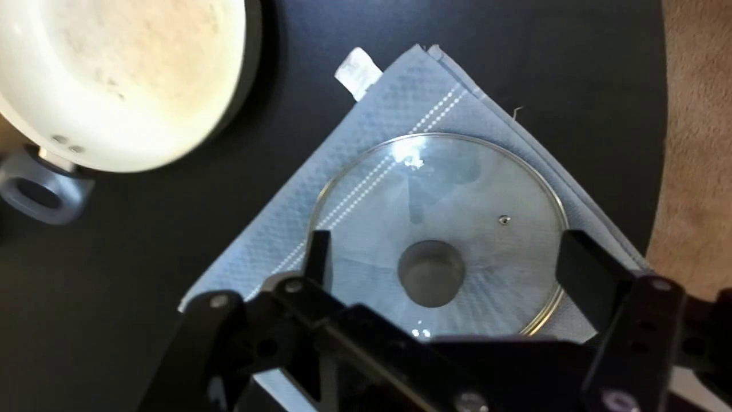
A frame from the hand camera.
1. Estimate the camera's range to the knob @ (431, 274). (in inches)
15.9in
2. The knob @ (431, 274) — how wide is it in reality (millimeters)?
68mm
